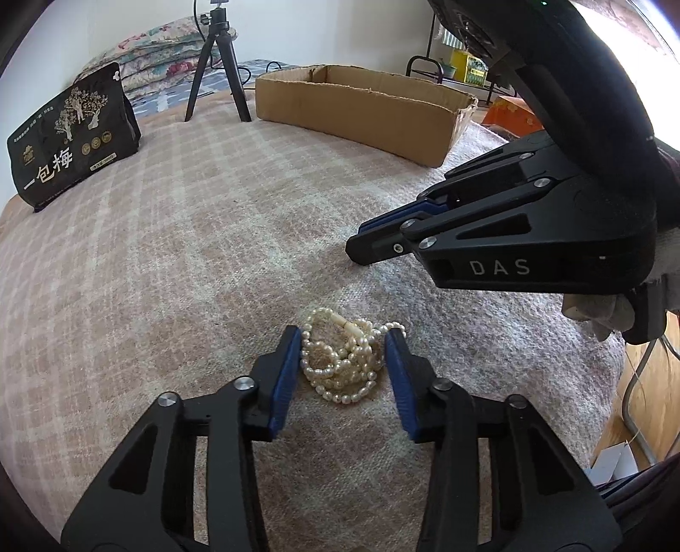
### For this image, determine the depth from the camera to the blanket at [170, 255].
Approximately 14.6cm.

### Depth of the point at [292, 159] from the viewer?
22.6cm, roughly.

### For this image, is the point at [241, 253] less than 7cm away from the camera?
No.

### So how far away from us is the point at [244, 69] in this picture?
About 87.5cm.

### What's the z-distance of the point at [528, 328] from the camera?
13.1cm from the camera.

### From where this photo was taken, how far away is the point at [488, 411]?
Close to 6.3cm.

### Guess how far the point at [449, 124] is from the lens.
Roughly 19.1cm from the viewpoint.

